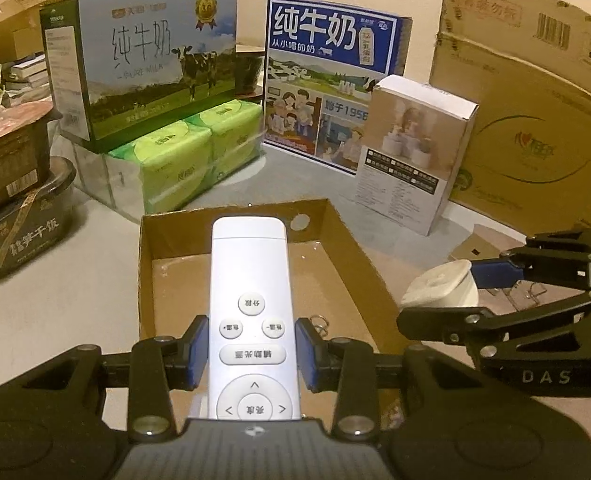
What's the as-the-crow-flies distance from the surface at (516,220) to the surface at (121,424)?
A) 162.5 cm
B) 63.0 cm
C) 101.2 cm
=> B
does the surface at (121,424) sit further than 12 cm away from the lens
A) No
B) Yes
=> B
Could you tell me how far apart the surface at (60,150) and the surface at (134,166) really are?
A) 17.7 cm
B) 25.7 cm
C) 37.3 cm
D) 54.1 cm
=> A
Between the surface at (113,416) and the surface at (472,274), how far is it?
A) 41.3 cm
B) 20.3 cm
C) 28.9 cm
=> C
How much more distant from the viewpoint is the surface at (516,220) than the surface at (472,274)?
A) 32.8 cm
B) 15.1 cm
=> A
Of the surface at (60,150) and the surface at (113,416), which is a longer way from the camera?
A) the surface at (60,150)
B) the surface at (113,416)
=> A
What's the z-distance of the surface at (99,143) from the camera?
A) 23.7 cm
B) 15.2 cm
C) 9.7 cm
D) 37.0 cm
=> D
